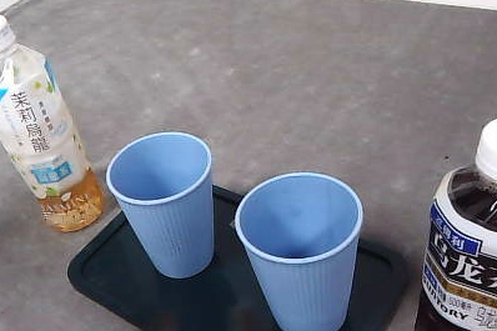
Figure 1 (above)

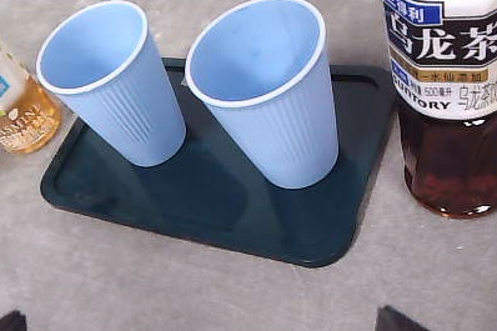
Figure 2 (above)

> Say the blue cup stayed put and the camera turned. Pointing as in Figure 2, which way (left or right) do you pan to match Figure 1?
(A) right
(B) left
B
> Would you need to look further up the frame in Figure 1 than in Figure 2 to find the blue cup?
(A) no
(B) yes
A
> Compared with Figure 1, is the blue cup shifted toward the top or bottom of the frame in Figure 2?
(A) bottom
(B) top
B
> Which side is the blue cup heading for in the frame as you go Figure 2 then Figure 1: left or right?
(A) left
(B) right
B
